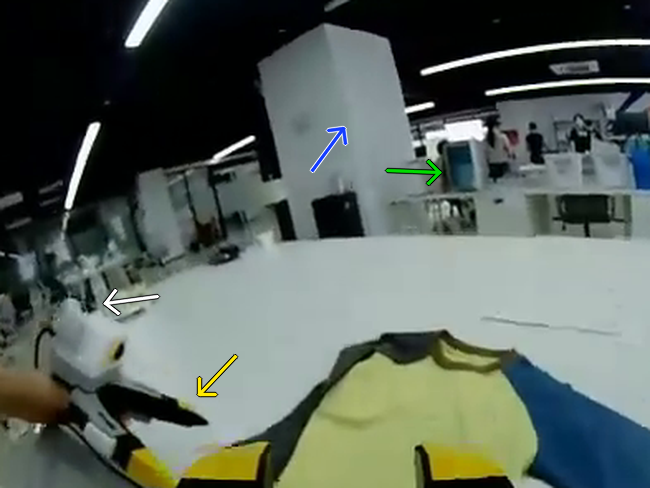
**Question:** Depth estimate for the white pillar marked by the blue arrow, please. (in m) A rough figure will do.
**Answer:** 3.1 m

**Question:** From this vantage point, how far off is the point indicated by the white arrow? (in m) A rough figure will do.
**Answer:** 1.2 m

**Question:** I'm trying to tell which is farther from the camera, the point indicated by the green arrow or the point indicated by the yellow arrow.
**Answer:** the point indicated by the green arrow

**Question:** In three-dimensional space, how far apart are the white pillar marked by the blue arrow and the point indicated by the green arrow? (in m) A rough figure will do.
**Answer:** 1.0 m

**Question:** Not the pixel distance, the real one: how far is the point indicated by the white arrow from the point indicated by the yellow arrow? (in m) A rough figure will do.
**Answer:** 1.0 m

